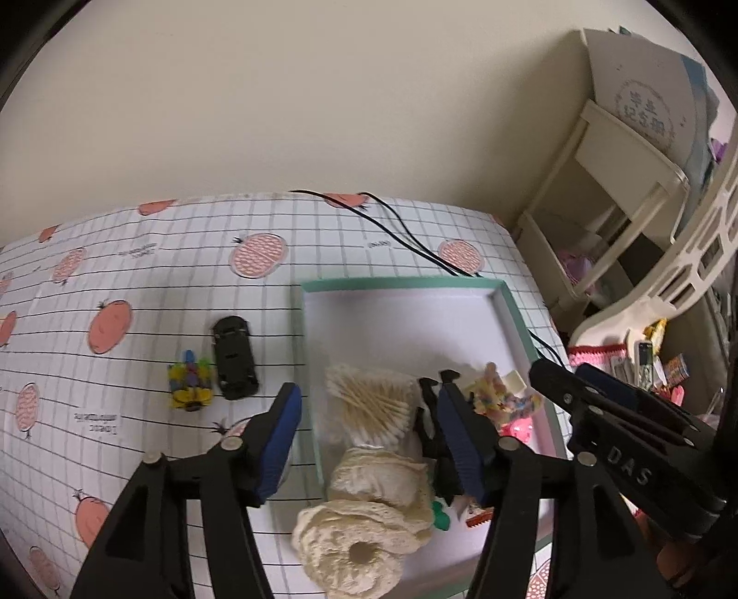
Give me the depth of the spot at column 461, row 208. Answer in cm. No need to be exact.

42

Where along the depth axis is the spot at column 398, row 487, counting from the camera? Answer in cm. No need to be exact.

17

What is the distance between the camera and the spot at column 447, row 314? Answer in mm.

297

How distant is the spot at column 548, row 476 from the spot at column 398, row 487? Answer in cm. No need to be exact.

13

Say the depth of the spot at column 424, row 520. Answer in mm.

154

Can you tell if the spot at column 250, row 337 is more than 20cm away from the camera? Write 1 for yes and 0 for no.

1

